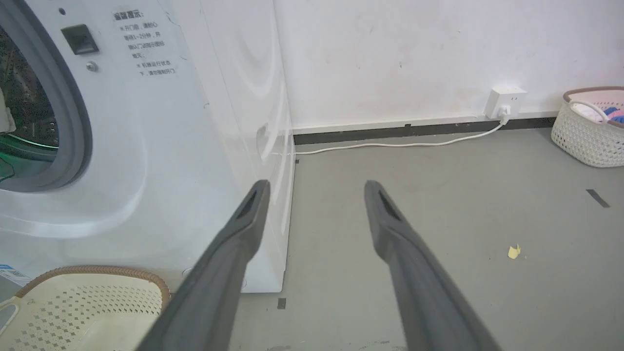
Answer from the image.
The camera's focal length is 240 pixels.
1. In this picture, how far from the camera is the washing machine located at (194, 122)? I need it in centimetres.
21.5 cm
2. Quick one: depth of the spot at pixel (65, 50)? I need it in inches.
7.6 in
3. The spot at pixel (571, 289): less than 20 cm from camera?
No
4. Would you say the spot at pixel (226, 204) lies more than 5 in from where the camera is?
Yes
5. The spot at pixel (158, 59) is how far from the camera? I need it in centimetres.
18.0 cm
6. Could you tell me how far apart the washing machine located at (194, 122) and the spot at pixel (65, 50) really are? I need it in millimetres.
123 mm
